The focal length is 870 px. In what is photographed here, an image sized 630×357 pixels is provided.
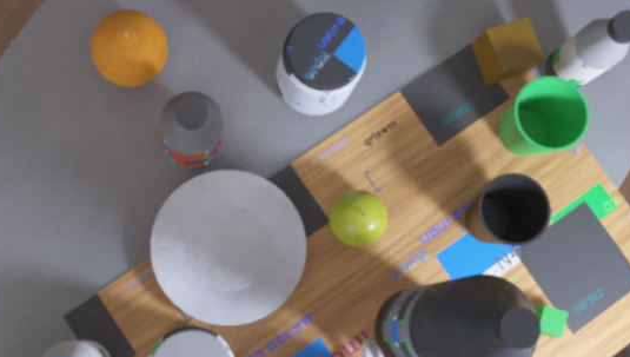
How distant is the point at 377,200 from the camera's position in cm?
90.7

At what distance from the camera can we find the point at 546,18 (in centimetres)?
102.0

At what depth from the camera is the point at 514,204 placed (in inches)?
37.40

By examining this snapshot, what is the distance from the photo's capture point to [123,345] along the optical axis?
893 mm

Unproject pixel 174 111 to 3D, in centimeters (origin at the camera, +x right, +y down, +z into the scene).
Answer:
(-13.4, -6.4, 83.1)

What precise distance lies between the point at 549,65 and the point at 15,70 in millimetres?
583

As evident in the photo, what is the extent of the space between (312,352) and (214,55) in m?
0.340

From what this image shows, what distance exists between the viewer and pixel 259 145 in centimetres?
95.1

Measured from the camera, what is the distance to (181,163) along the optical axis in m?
0.907

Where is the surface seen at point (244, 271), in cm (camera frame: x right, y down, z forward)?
(-7.5, 9.9, 91.9)

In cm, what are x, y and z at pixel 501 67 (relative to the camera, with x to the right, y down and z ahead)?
(19.7, -11.7, 94.6)

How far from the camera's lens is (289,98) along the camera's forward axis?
937 mm

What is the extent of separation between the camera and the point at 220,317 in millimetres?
896

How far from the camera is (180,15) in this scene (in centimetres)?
96.5
